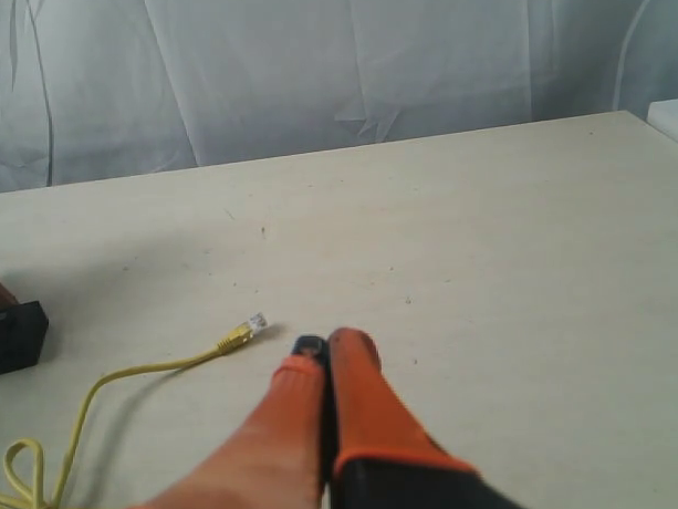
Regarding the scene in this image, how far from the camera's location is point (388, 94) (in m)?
0.717

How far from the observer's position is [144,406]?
0.368 metres

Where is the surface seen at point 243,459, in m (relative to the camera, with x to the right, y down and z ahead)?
(-0.012, 0.026, 0.072)

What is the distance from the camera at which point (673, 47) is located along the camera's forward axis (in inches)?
27.49

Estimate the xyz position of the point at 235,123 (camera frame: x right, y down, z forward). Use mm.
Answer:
(-141, -178, 733)

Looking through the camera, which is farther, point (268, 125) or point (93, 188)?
point (268, 125)

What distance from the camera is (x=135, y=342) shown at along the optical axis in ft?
1.384

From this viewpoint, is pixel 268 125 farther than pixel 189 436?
Yes

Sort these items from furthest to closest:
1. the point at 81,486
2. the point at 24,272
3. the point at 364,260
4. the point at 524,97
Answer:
the point at 524,97
the point at 24,272
the point at 364,260
the point at 81,486

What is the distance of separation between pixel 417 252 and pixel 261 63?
14.33 inches

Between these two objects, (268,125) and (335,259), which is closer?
(335,259)

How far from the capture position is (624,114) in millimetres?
668

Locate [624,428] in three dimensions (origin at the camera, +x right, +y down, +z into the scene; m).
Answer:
(0.159, 0.097, 0.314)

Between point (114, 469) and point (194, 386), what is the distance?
0.069 m

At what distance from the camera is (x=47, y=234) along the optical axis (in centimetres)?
58.6

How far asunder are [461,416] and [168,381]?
19.8cm

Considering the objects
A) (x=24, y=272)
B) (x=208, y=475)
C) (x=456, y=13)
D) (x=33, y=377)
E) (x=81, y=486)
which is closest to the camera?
(x=208, y=475)

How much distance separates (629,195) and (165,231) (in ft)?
1.487

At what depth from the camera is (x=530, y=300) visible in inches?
16.10

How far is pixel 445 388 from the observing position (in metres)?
0.351

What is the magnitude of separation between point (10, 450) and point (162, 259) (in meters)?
0.225

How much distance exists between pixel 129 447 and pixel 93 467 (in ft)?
0.072

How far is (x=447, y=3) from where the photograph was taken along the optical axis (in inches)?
25.80
